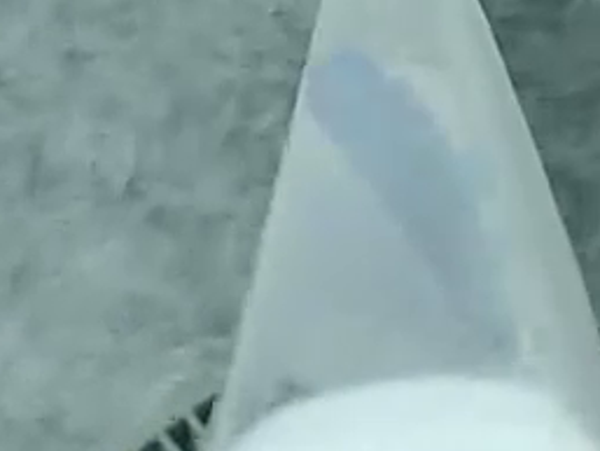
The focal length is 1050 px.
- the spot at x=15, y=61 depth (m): 0.27
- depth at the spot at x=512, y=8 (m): 0.27
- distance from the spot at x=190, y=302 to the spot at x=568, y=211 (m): 0.10
